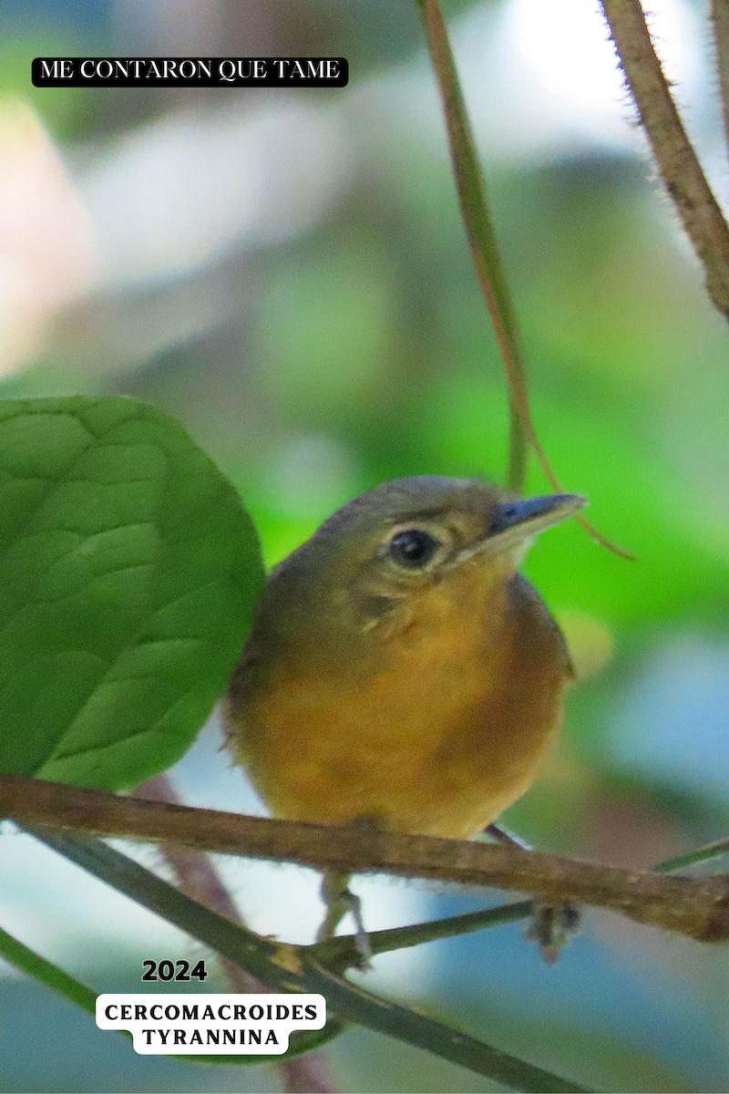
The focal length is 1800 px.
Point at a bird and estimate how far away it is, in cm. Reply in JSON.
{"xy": [404, 665], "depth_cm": 25.3}
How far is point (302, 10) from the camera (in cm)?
28.3
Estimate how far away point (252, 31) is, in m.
0.27
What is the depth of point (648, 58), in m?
0.22
